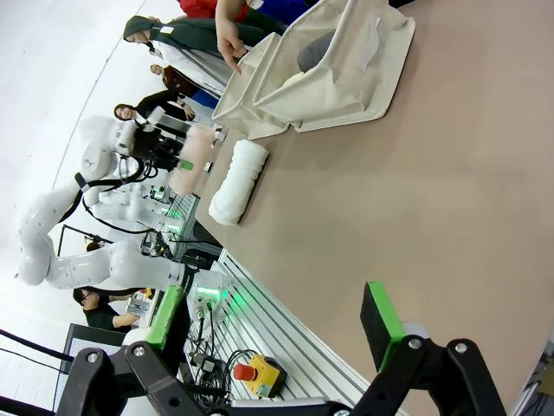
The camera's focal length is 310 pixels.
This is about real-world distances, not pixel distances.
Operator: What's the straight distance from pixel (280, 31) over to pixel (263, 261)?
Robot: 1797 millimetres
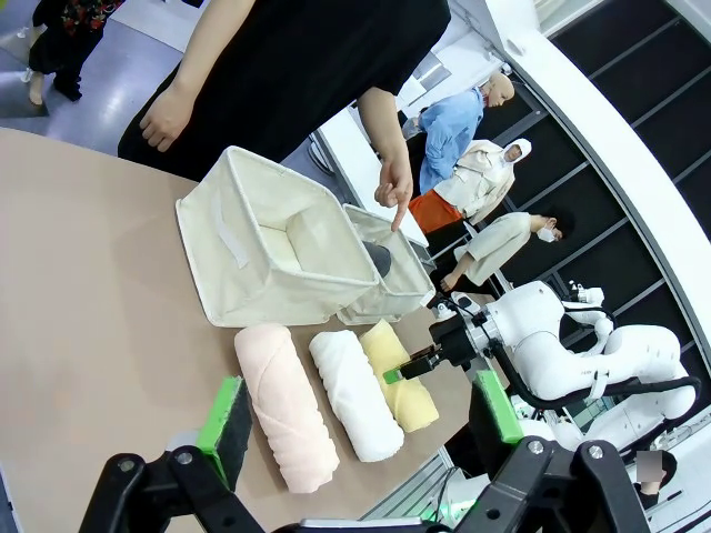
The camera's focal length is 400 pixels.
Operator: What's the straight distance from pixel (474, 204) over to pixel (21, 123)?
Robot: 2863 millimetres
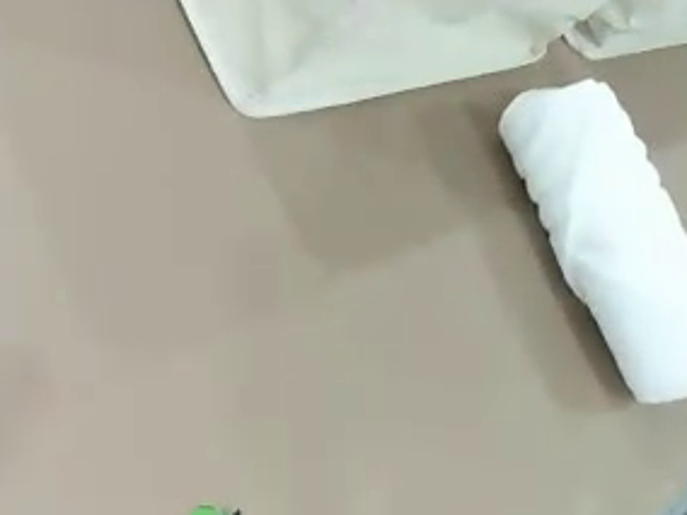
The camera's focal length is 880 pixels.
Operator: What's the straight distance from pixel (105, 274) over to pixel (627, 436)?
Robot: 334 millimetres
